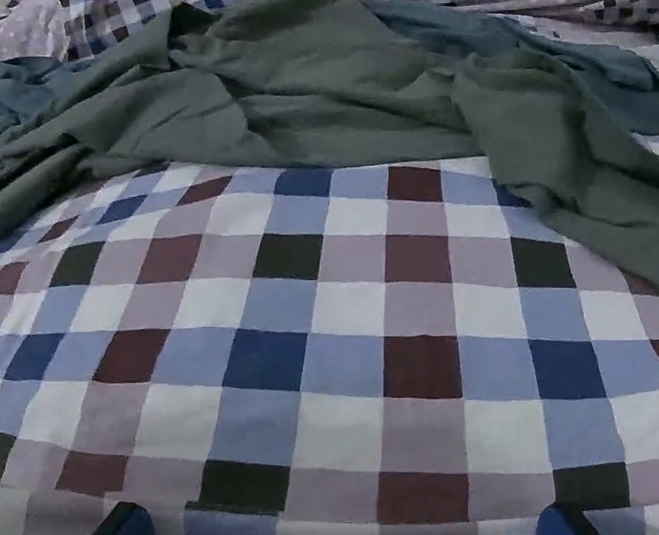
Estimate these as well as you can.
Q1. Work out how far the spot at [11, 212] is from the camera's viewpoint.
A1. It's roughly 25.9 centimeters from the lens.

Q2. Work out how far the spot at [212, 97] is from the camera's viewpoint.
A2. It's roughly 27.7 centimeters from the lens.

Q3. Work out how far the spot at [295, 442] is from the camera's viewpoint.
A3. It's roughly 12.3 centimeters from the lens.

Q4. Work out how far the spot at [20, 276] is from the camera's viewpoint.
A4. It's roughly 19.8 centimeters from the lens.

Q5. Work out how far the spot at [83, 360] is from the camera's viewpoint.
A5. It's roughly 15.3 centimeters from the lens.

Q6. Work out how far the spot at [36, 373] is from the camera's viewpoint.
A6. It's roughly 15.2 centimeters from the lens.

